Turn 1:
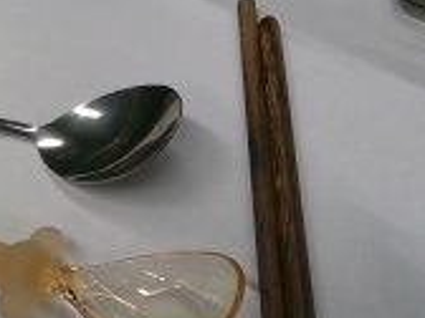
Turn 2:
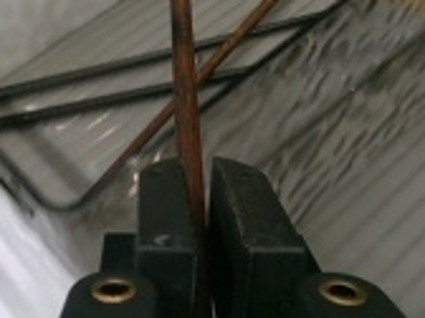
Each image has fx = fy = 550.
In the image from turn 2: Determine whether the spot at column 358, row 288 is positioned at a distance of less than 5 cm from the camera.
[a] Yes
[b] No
[b] No

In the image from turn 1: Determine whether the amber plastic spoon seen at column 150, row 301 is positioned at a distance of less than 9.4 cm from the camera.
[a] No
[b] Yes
[a] No

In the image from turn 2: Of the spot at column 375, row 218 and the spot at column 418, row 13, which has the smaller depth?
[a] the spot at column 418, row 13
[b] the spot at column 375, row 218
[b] the spot at column 375, row 218

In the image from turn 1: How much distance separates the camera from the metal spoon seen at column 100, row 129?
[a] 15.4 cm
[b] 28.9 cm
[a] 15.4 cm

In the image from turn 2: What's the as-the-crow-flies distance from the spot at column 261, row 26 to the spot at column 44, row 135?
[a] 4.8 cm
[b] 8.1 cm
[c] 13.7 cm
[c] 13.7 cm

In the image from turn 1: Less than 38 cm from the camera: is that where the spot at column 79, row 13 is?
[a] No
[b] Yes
[b] Yes

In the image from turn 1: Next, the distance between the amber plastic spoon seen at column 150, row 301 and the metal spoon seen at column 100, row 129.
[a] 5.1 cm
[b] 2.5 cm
[a] 5.1 cm

